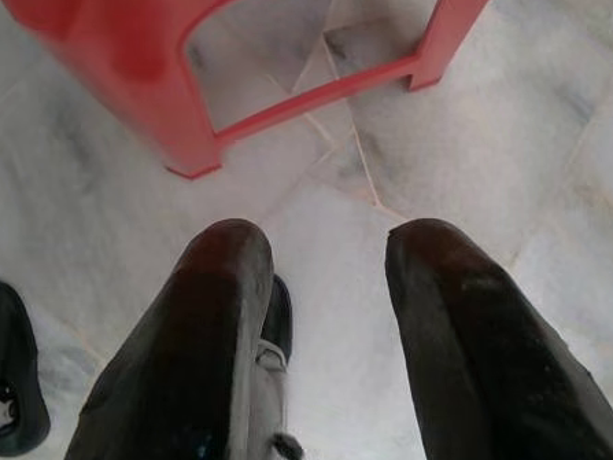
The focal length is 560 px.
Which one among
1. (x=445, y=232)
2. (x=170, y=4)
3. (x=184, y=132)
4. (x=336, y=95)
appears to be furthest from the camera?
(x=336, y=95)

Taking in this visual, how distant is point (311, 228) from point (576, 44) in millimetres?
378

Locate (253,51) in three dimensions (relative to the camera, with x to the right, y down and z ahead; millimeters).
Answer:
(-62, -203, 620)

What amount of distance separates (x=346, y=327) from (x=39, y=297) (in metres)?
0.35

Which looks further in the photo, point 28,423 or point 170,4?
point 28,423

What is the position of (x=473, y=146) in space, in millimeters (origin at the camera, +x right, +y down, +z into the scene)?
(193, -97, 638)

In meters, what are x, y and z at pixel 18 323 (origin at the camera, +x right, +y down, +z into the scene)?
(-0.321, 0.104, 0.612)

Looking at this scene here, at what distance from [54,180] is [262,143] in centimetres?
24.1

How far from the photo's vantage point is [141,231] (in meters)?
0.63

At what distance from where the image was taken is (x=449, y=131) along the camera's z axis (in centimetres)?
63.6

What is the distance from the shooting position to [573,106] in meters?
0.64

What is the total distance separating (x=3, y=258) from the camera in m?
0.63

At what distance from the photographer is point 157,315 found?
0.07 meters

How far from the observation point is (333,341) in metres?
0.64

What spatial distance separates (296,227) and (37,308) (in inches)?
12.25

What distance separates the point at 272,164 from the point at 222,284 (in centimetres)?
56.7

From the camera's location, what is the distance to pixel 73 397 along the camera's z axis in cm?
64.0

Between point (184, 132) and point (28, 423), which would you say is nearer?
point (184, 132)

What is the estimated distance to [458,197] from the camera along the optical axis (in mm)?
641

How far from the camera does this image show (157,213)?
0.63 meters

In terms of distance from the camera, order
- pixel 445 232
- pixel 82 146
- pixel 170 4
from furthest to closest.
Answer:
pixel 82 146 > pixel 170 4 > pixel 445 232

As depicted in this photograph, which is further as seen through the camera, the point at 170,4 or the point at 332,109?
the point at 332,109

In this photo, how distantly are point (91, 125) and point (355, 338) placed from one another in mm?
389
